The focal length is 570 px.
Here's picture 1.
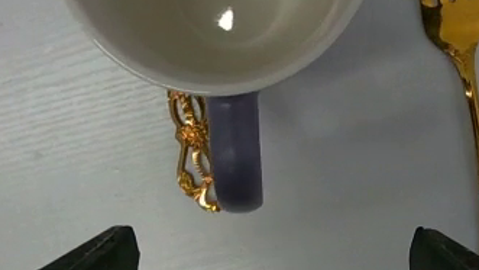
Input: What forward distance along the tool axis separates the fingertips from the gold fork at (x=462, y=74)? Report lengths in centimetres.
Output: 10.0 cm.
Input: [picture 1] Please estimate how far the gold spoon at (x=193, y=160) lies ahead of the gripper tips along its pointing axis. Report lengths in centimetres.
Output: 7.5 cm.
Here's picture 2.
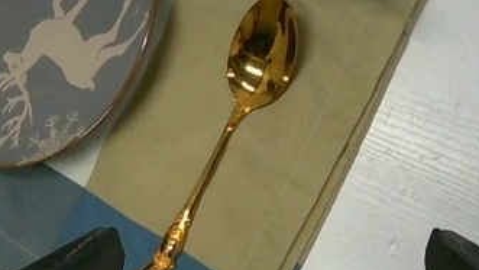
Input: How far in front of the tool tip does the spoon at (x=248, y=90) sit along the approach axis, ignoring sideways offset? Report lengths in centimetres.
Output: 16.3 cm.
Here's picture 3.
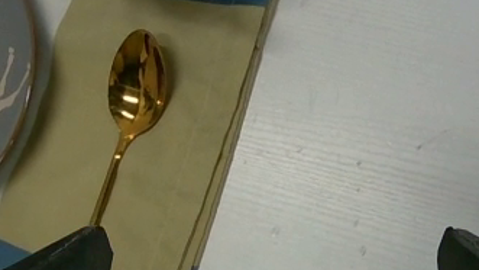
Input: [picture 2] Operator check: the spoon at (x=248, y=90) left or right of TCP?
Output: Left.
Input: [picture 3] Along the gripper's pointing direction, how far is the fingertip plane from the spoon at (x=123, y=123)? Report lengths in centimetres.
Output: 17.4 cm.
